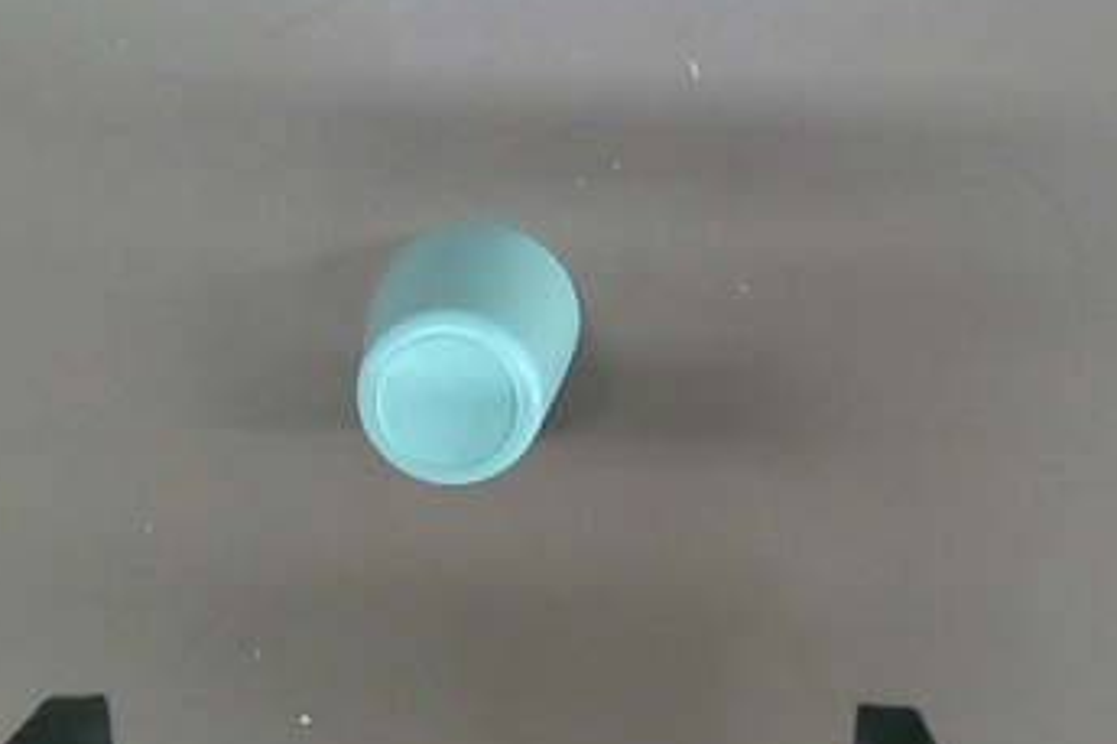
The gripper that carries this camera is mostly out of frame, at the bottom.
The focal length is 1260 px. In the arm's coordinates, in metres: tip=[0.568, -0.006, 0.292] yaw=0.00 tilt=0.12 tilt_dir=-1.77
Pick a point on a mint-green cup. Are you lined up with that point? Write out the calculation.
Mint-green cup: pixel (475, 313)
Where the gripper would land: (559, 254)
Gap right in the image ≈ -0.023 m
Gap up in the image ≈ -0.002 m
Image right, in the arm's axes = (cos(yaw), sin(yaw)) = (cos(0.00), sin(0.00)) = (1.000, 0.000)
Image up, in the arm's axes = (-sin(yaw), cos(yaw)) = (0.000, 1.000)
Move = gap right * image right + gap up * image up = -0.023 * (1.000, 0.000) + (-0.002) * (0.000, 1.000) = (-0.023, -0.002) m
Target = tip + move = (0.568, -0.006) + (-0.023, -0.002) = (0.545, -0.008) m
Length of the move = sqrt((-0.023)^2 + (-0.002)^2) = 0.023 m
Lined up (within 0.02 m)? 0.023 >= 0.02, so no
